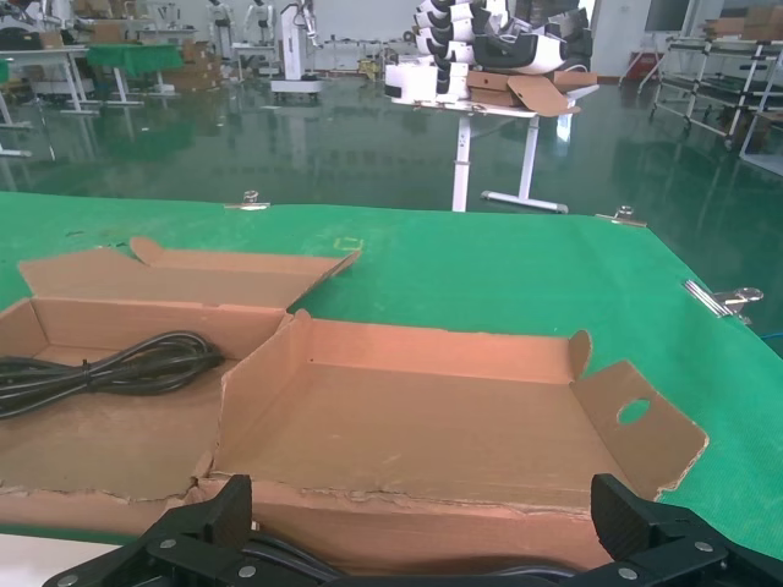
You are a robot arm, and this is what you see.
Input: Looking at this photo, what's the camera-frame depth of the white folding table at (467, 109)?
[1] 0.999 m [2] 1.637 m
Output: 2
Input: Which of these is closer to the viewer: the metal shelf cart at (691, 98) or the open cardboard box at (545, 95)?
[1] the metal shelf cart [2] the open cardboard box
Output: 2
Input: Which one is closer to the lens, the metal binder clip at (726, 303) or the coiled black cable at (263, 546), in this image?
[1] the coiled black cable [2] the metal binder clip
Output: 1
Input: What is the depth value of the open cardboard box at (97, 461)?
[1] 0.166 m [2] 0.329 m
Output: 2
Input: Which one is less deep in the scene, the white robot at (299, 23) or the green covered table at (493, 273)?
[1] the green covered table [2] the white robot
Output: 1
